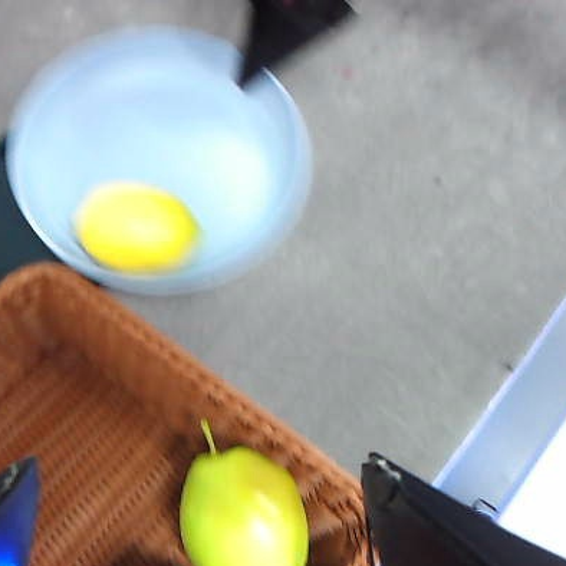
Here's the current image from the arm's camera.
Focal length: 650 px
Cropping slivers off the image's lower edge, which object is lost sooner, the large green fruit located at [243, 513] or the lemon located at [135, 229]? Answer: The large green fruit.
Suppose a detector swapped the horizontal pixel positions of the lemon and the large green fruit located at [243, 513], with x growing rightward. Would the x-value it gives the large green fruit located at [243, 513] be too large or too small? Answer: Too small.
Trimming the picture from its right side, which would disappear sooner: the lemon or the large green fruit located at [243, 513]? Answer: The large green fruit.
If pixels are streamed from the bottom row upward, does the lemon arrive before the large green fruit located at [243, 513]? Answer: No.
